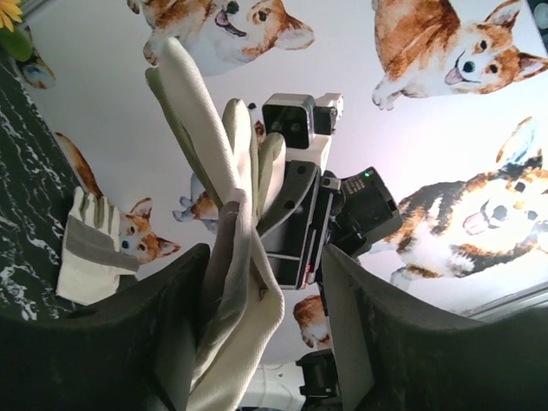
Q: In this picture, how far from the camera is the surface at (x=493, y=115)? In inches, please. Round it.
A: It's 26 in away.
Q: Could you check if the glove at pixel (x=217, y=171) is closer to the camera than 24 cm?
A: Yes.
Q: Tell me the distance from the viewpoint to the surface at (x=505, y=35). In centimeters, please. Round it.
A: Around 63 cm.
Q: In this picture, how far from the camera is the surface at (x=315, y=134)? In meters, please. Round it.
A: The depth is 0.30 m.
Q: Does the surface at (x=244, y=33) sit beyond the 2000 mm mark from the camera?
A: No.
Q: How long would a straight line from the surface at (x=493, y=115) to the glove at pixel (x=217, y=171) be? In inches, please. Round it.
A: Straight line: 28 in.
